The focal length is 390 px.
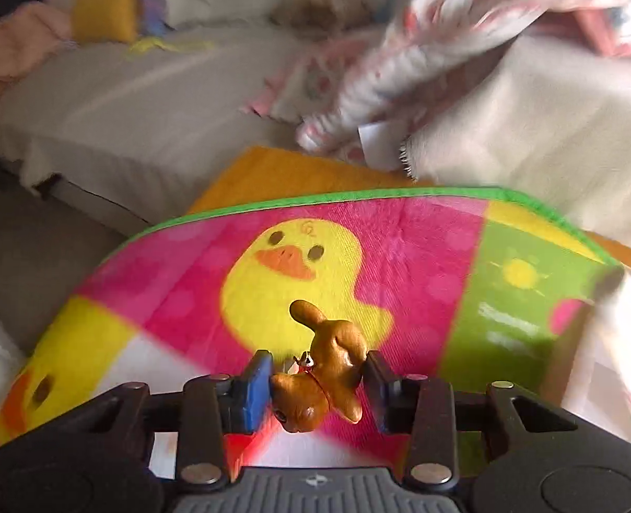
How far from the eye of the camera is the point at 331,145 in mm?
415

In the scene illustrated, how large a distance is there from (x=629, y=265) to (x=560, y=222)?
0.076 m

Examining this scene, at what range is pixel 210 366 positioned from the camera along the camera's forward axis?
0.235 m

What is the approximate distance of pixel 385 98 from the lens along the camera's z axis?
1.161 feet

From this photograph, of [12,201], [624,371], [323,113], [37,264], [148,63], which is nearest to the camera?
[624,371]

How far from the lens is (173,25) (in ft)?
3.549

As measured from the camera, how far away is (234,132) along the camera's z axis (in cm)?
55.6

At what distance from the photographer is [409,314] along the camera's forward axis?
24.8 centimetres

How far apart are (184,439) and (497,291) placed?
0.238m

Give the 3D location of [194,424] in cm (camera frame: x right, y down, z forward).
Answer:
(-2.4, 3.3, 6.9)

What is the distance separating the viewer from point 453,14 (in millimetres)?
288

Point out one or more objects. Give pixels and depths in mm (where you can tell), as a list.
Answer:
- brown toy dog [324, 369]
- blanket [415, 248]: 281 mm

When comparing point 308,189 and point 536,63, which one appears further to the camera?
point 308,189

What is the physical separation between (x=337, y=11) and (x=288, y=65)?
0.504 ft

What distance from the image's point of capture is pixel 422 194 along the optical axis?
0.314 m

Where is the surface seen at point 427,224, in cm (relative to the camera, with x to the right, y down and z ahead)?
(8.7, -2.5, 29.3)

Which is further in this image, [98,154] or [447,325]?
[98,154]

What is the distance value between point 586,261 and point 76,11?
5.770 ft
